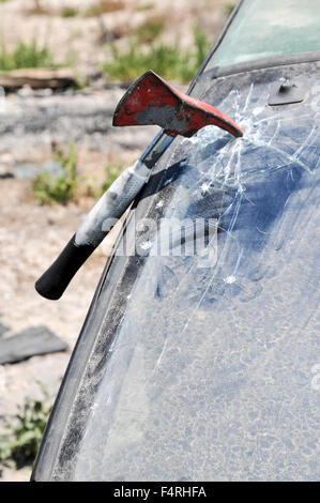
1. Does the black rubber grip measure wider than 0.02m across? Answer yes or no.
yes
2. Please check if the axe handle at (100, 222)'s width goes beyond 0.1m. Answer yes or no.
no
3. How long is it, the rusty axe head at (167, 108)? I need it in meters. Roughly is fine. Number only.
0.2
